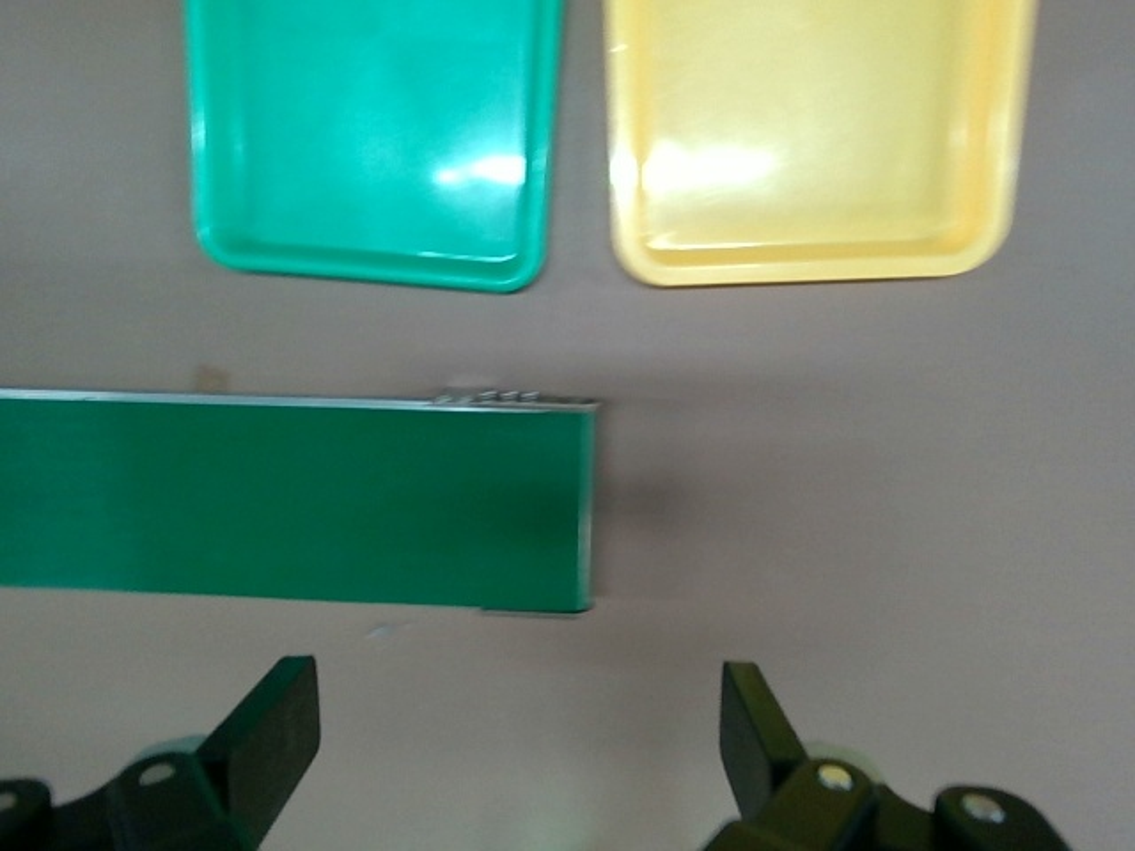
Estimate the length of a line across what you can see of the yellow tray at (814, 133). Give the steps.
True size ≈ 27.1 cm
Edges: (609, 143), (1020, 143)
Apparent size = 1020 - 609 = 411 px
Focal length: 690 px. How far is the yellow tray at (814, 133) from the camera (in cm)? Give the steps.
Depth = focal length · true size / apparent size = 690 · 27.1 / 411 = 45.5 cm
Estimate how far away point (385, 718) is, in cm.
61.6
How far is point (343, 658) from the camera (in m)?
0.603
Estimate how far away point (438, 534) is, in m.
0.491
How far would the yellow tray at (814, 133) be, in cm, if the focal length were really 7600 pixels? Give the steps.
Depth = focal length · true size / apparent size = 7600 · 27.1 / 411 = 501.1 cm
